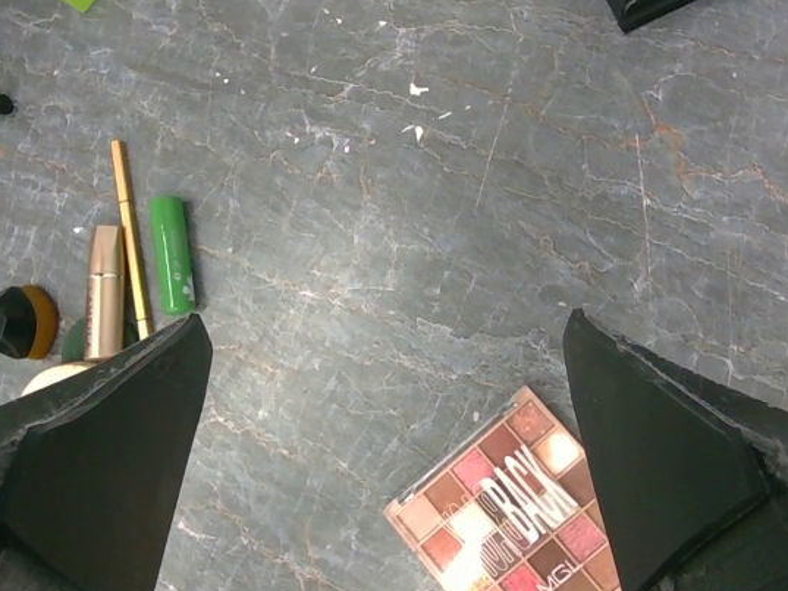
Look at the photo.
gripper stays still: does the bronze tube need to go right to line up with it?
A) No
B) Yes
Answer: B)
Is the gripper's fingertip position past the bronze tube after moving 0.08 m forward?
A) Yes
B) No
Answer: B)
